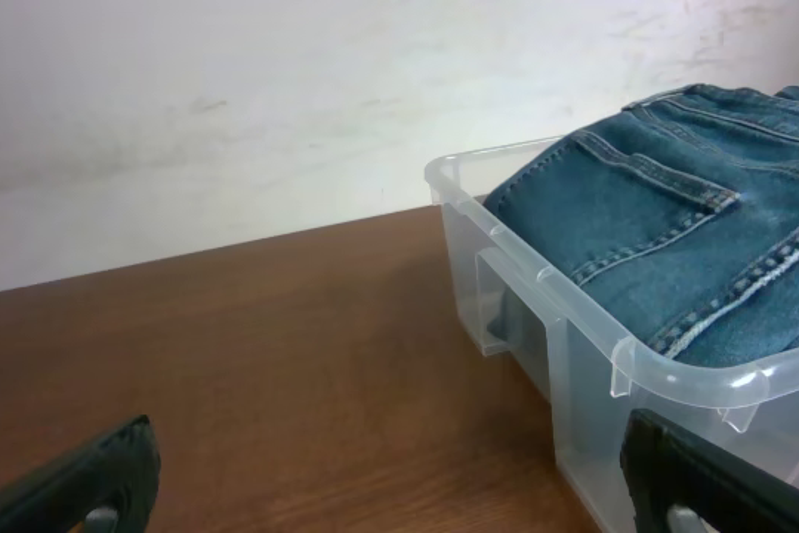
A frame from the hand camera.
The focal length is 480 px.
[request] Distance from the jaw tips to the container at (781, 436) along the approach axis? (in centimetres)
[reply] approximately 7.4 cm
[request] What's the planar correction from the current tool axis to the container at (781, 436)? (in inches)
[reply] right 6.2 in and down 3.0 in
